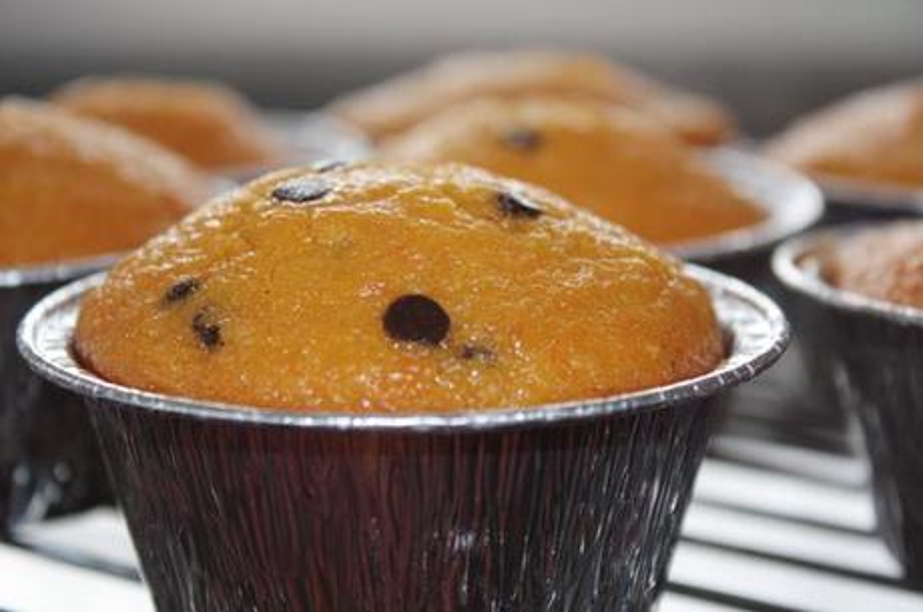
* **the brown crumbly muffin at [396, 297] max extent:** 6.7 centimetres.
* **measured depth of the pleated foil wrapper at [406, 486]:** 23.5 centimetres.
